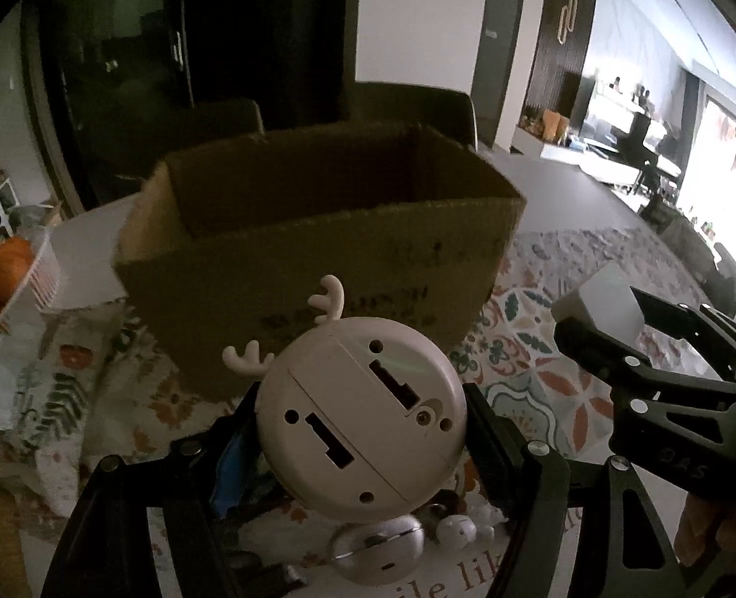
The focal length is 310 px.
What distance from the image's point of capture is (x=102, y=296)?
281 mm

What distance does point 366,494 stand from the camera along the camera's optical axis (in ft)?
0.25

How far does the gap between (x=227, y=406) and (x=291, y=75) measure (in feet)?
4.82

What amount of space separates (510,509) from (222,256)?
0.14 m

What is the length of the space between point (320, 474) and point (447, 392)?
4.5 cm

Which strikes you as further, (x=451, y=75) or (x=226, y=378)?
(x=451, y=75)

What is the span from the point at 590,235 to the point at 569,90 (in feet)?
9.22

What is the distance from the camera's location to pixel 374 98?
2.119 ft

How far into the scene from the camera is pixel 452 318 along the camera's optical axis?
221 millimetres

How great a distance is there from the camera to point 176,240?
0.21 metres

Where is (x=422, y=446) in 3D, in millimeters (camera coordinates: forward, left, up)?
(82, -16, -43)

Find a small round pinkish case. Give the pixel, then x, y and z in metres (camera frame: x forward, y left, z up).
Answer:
(378,549), at (0.137, -0.007, -0.147)

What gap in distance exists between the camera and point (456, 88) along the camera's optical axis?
3.974 ft

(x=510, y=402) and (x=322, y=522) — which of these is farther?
(x=510, y=402)

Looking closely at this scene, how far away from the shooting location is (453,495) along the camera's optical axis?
18.2 centimetres

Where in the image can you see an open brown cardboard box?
[318, 248]

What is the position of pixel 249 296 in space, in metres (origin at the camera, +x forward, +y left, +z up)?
(0.141, 0.057, 0.001)

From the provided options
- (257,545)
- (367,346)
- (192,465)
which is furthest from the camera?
(257,545)

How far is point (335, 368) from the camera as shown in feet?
0.29
